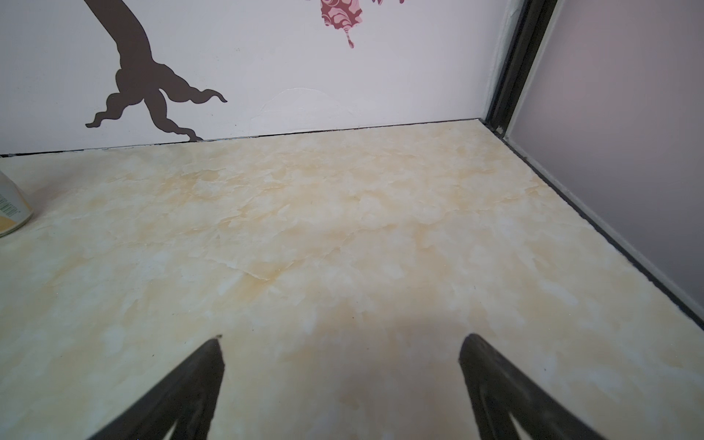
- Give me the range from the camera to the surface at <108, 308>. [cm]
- The estimated depth of the surface at <108, 308> from the camera is 20.9 cm.
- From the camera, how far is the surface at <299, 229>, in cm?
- In this image, the depth of the surface at <299, 229> is roughly 26.3 cm.
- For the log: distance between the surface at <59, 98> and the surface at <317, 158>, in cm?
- As the crow flies, the surface at <59, 98> to the surface at <317, 158> is 45.6 cm.
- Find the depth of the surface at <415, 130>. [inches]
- From the lens, the surface at <415, 130> is about 16.1 in away.
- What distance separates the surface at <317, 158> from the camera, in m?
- The camera is separated from the surface at <317, 158> by 0.365 m.
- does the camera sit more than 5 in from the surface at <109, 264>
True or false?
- True.
